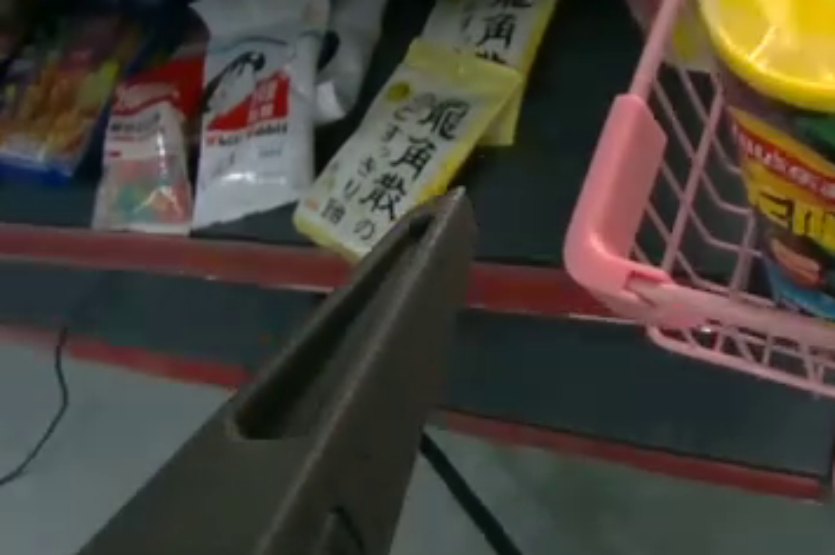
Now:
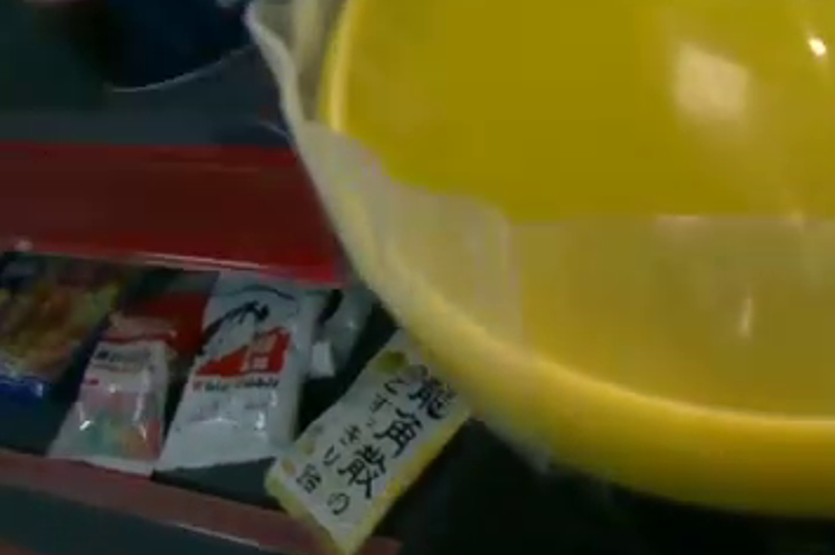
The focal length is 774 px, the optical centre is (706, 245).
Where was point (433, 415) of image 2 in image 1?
[446, 136]
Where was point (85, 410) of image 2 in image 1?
[113, 182]
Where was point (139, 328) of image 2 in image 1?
[144, 95]
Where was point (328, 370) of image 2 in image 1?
[336, 112]
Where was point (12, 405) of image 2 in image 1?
[47, 189]
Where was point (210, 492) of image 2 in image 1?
[244, 239]
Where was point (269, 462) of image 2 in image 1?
[293, 204]
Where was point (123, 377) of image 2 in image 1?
[140, 145]
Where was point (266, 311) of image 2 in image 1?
[263, 60]
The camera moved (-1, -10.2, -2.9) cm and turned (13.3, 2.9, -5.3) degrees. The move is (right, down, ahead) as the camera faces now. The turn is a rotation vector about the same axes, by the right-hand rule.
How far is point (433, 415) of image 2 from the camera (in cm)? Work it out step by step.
Match in image 1: (446, 136)
Lens distortion: small
With the camera's turn undone = (446, 136) rotated by (-13.3, -2.9, 5.3) degrees = (407, 290)
Disparity in y = 290 - 415 = -125 px
Pixels from centre = 290 - 245 = 45 px
Depth = (focal length * move down - pixels from centre * move ahead) / disparity = (774 * (-10.2) - 45 * (-2.9)) / (-125) = (-7894.8 - (-130.5)) / (-125) = -7764.3 / (-125) = 62.1 cm
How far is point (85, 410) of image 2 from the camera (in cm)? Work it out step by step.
Match in image 1: (113, 182)
Lens distortion: small
With the camera's turn undone = (113, 182) rotated by (-13.3, -2.9, 5.3) degrees = (49, 304)
Disparity in y = 304 - 410 = -106 px
Pixels from centre = 304 - 245 = 59 px
Depth = (focal length * move down - pixels from centre * move ahead) / disparity = (774 * (-10.2) - 59 * (-2.9)) / (-106) = (-7894.8 - (-171.1)) / (-106) = -7723.7 / (-106) = 72.9 cm
